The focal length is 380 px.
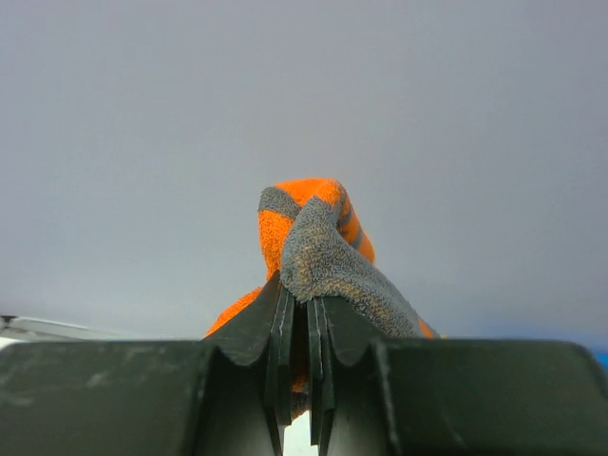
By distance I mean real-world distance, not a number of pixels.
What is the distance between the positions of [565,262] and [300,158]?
0.293 m

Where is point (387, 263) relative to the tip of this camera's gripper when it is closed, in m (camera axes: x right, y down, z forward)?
(0.103, 0.025, 0.290)

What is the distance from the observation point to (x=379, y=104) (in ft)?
1.017

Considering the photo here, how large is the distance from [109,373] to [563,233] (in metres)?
0.424

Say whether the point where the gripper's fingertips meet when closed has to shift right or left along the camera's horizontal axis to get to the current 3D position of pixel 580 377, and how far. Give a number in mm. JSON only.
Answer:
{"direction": "right", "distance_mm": 26}

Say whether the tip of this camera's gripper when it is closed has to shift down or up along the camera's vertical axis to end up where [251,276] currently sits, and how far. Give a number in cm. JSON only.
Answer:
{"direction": "down", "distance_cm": 5.0}

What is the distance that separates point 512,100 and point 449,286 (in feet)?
0.760

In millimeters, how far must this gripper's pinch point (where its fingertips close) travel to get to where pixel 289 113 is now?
220

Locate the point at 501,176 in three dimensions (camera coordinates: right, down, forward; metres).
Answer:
(0.177, -0.045, 0.330)

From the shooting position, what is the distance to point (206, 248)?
1.613 feet

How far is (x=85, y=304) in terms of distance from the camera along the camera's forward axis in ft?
2.259

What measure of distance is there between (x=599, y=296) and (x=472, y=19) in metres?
0.338

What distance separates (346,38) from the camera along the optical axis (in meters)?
0.282

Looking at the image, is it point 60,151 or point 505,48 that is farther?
point 60,151

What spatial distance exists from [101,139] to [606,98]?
461 millimetres

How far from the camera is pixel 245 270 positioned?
0.505 meters

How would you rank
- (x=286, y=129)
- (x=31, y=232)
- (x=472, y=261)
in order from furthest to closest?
1. (x=31, y=232)
2. (x=472, y=261)
3. (x=286, y=129)

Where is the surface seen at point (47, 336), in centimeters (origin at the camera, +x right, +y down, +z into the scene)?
(-50.3, 21.7, 72.9)

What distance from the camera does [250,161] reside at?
0.379 m

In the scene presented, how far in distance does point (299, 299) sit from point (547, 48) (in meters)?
0.268

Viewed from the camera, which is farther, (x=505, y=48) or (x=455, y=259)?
(x=455, y=259)

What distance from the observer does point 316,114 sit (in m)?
0.328

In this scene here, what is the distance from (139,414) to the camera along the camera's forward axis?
0.095ft

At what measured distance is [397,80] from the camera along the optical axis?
0.294m

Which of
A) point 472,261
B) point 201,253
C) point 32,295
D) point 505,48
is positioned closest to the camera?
point 505,48

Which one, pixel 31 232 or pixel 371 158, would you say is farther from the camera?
pixel 31 232

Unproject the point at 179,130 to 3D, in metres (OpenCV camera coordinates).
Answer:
(-0.123, -0.096, 0.372)
